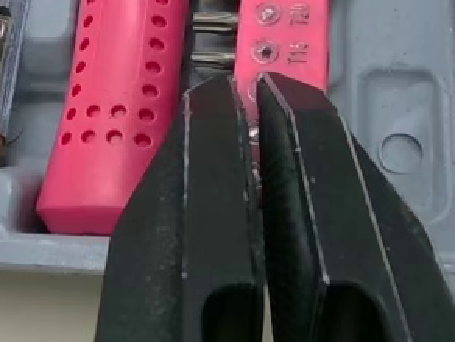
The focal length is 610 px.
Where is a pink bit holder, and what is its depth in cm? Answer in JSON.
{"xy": [292, 28], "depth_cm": 10.4}
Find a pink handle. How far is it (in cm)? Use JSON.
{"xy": [123, 21], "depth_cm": 10.5}
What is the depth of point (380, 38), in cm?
11.2
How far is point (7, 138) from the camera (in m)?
0.113
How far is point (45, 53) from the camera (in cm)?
11.3
